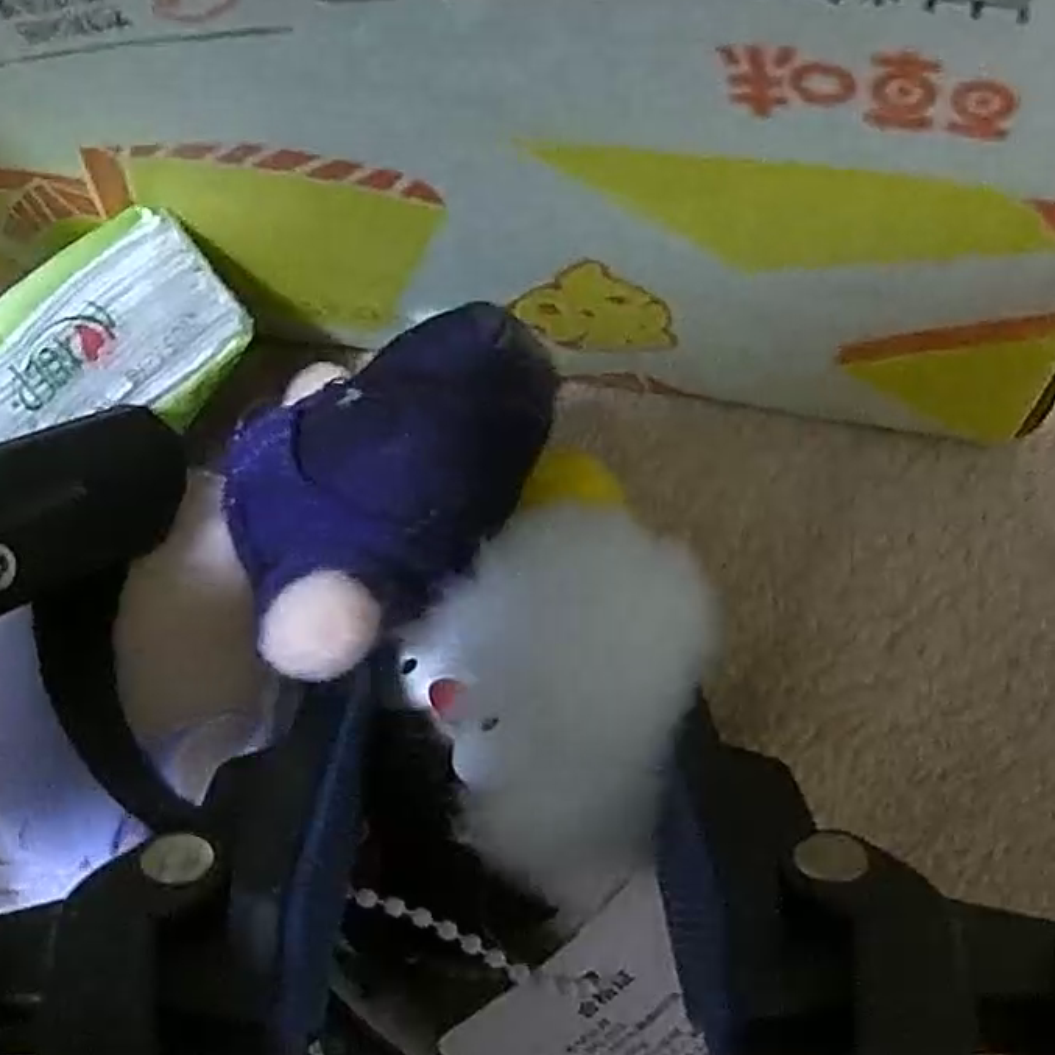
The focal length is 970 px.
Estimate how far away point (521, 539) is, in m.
0.109
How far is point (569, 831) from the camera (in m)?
0.101
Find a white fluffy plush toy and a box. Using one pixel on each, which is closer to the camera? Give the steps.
White fluffy plush toy: at (561, 666), depth ~ 10.3 cm
Box: at (820, 97), depth ~ 7.3 cm
Compare the depths: 7.3 < 10.3
Closer: box
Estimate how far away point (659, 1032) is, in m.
0.103
